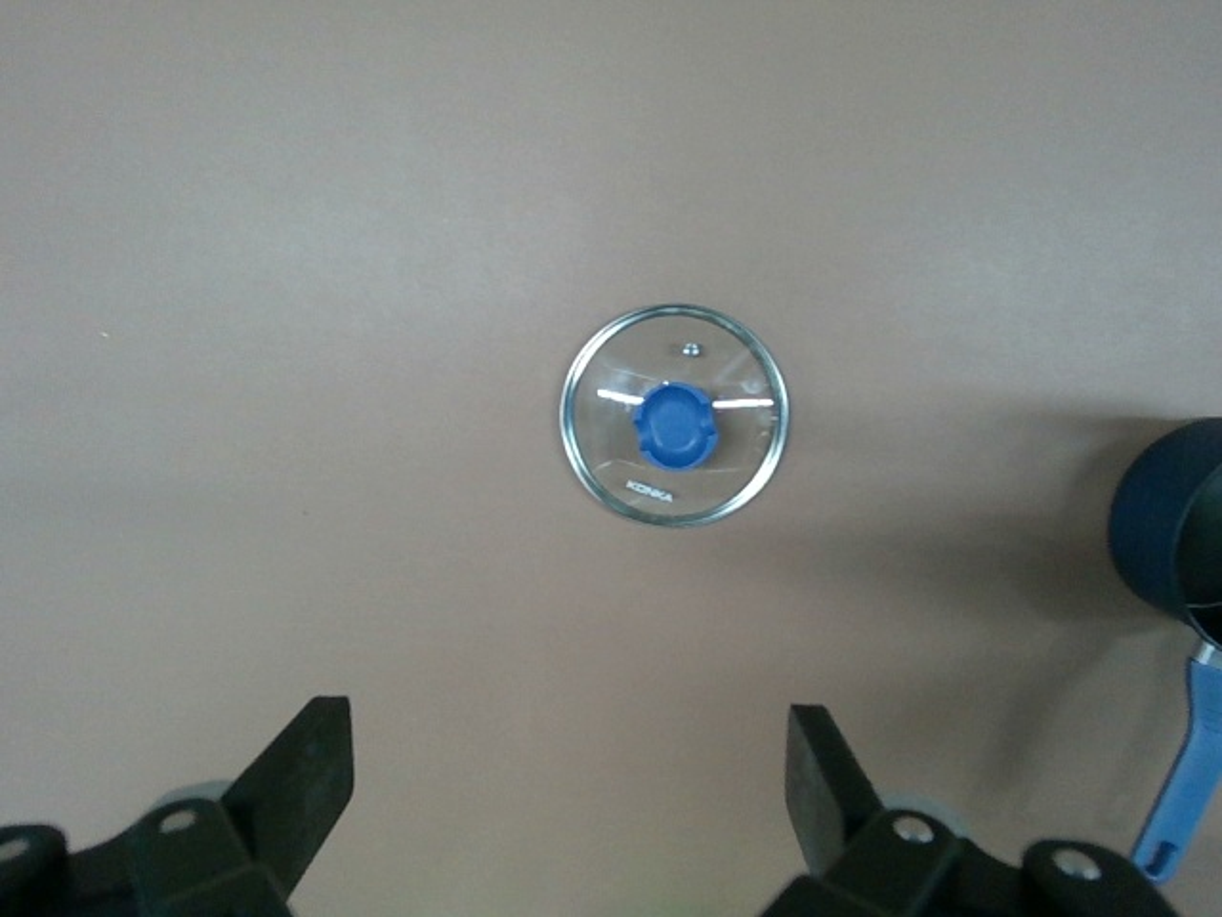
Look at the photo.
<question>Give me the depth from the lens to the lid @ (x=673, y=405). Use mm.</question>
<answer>517 millimetres</answer>
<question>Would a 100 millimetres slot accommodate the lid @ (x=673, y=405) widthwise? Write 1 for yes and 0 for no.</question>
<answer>0</answer>
